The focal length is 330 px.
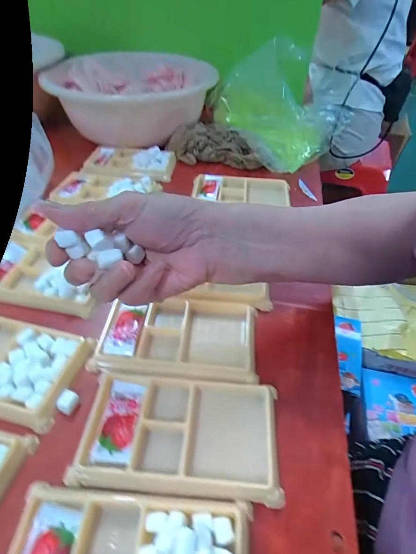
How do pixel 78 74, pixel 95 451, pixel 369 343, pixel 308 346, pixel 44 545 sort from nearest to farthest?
pixel 44 545 < pixel 95 451 < pixel 308 346 < pixel 78 74 < pixel 369 343

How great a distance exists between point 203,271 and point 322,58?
82.4cm

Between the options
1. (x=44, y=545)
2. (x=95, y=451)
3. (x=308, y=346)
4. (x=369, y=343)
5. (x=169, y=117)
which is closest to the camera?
(x=44, y=545)

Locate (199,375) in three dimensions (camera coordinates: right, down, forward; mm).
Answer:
(-7, 78, 262)

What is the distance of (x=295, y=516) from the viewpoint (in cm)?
20.4

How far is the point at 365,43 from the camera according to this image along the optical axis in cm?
77.4

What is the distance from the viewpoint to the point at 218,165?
0.509 meters

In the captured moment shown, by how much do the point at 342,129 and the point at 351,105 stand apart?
0.061 metres

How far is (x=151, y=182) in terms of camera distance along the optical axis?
0.452 meters

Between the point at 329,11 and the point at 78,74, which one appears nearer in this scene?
the point at 78,74

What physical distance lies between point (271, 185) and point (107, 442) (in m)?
0.389

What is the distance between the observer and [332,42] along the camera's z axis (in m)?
0.748

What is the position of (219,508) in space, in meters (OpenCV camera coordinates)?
(0.007, 0.141, 0.199)

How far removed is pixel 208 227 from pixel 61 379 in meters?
0.166

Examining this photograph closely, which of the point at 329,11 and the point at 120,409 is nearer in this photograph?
the point at 120,409

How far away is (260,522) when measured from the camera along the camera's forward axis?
0.201 meters

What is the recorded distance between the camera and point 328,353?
0.288 meters

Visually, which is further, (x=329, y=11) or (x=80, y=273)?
(x=329, y=11)

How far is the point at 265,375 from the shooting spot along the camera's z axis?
10.63 inches

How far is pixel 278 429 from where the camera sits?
240 millimetres

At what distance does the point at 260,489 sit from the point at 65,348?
0.594 ft

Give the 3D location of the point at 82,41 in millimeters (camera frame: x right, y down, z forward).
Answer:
(-280, -527, 733)

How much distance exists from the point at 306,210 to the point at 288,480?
0.640ft
